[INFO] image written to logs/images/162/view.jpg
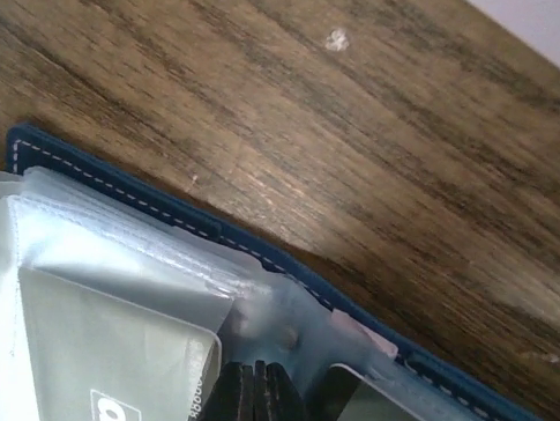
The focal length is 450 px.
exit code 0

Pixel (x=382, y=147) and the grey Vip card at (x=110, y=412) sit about 8.3cm from each other.
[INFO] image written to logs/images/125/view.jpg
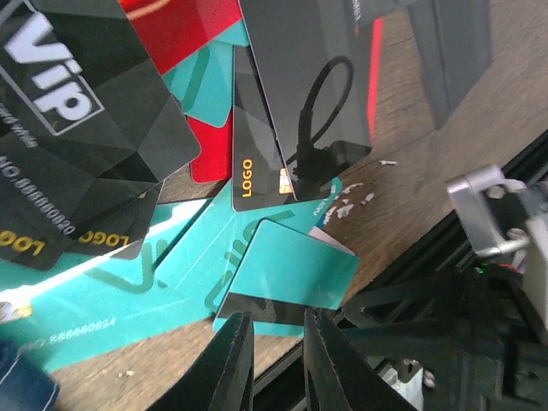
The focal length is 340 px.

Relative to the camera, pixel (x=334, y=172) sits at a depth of 16.2cm.
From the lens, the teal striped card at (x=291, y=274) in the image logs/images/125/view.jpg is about 16.8cm away.
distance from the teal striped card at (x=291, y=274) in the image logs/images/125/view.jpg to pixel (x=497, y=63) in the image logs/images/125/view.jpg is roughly 21.4cm
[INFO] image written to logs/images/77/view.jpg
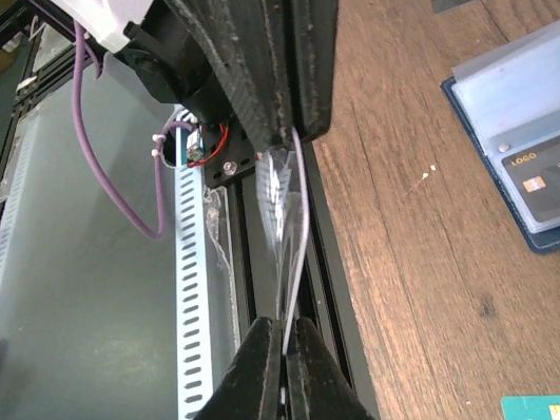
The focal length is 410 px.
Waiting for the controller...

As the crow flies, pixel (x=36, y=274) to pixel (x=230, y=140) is 33.7cm.
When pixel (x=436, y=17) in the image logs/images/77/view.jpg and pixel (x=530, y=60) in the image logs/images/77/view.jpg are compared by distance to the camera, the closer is pixel (x=530, y=60) in the image logs/images/77/view.jpg.
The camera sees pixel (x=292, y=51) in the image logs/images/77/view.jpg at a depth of 7.8cm.
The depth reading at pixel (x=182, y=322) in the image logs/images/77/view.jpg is 38.9cm.
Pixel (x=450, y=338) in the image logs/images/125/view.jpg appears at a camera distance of 12.3cm.
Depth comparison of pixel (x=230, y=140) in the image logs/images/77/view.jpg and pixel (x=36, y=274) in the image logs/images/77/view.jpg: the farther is pixel (x=36, y=274) in the image logs/images/77/view.jpg.
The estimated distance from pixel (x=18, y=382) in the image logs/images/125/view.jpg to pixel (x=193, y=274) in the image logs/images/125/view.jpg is 6.1cm.
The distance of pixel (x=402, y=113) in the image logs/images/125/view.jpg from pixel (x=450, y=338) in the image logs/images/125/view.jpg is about 12.1cm.
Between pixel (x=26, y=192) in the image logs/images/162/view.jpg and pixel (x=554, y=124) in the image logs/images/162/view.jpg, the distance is 9.7cm.
